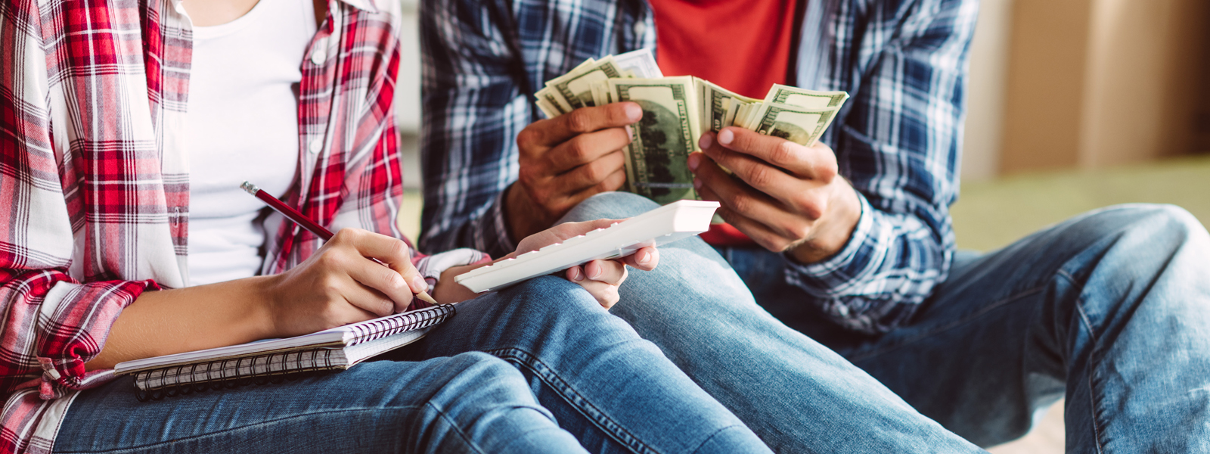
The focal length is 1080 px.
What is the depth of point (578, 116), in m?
0.844
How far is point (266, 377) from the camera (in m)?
0.632
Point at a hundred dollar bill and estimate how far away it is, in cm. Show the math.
Position in the image: (661, 136)
Edges: (656, 79), (665, 203)
Size in pixels = √((665 - 656)² + (203 - 79)²) = 124 px
True size ≈ 10.0 cm
Depth = focal length · true size / size in pixels = 1080 · 10.0 / 124 = 87.1 cm
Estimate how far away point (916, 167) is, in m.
1.000
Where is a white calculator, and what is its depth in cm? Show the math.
Position in the image: (597, 246)
Edges: (454, 280), (718, 207)
Size in pixels = √((718 - 454)² + (280 - 207)²) = 274 px
True size ≈ 15.8 cm
Depth = focal length · true size / size in pixels = 1080 · 15.8 / 274 = 62.3 cm
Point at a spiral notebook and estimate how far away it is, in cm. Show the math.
Position in the image: (278, 355)
Edges: (114, 372), (453, 314)
Size in pixels = √((453 - 114)² + (372 - 314)²) = 344 px
True size ≈ 20.0 cm
Depth = focal length · true size / size in pixels = 1080 · 20.0 / 344 = 62.8 cm
